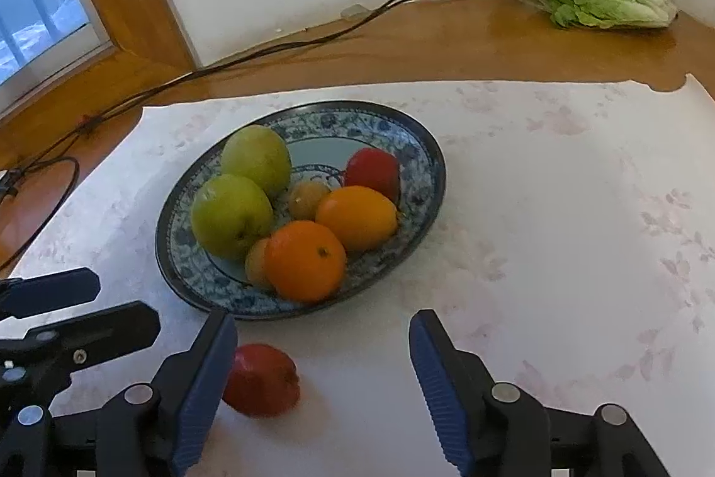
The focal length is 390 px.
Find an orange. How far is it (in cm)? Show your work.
Position in the image: (304, 257)
Endpoints: (264, 255), (345, 267)
Size in the image = sqrt((345 - 264)**2 + (267 - 255)**2) = 82 px
Actual size ~ 3.5 cm
Depth = focal length * actual size / size in the image = 390 * 3.5 / 82 = 16.6 cm
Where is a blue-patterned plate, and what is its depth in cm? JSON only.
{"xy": [322, 135], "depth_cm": 27.1}
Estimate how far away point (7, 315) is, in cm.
14.2
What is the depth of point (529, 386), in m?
0.127
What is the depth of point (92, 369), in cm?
18.6
